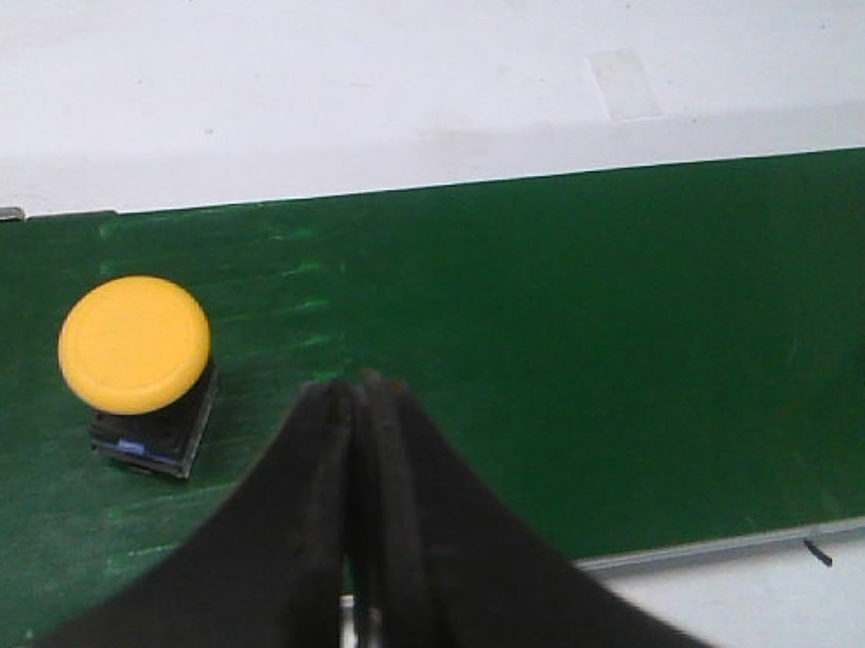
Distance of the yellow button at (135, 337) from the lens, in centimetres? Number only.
22.4
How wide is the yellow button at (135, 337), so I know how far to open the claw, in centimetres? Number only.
3.9
